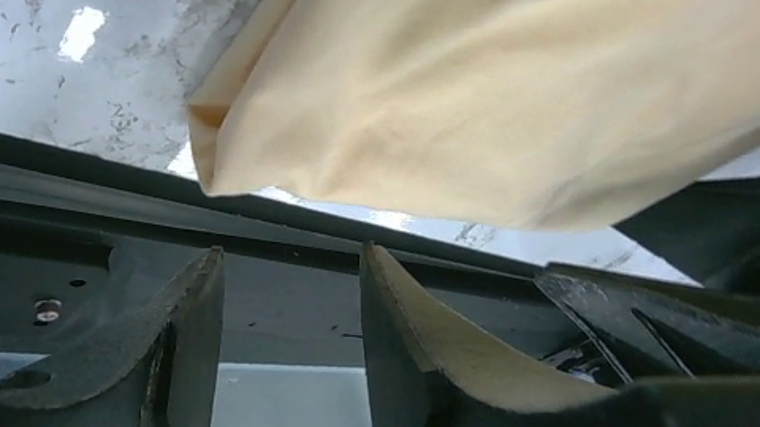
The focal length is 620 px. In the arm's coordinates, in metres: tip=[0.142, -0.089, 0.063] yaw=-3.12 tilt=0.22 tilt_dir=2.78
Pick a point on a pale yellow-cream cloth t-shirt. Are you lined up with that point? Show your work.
Pale yellow-cream cloth t-shirt: pixel (524, 26)
Spot straight below the gripper: (261, 141)
Error right in the image ≈ 0.076 m
Error up in the image ≈ 0.018 m
Image right, in the arm's axes = (cos(yaw), sin(yaw)) = (cos(-3.12), sin(-3.12)) = (-1.000, -0.022)
Image up, in the arm's axes = (-sin(yaw), cos(yaw)) = (0.022, -1.000)
Move = error right × image right + error up × image up = 0.076 × (-1.000, -0.022) + 0.018 × (0.022, -1.000) = (-0.076, -0.020) m
Goal = tip + move = (0.142, -0.089) + (-0.076, -0.020) = (0.066, -0.109) m
Length of the move = √((-0.076)² + (-0.020)²) = 0.079 m
Lined up (within 0.02 m)? 0.079 ≥ 0.02, so no
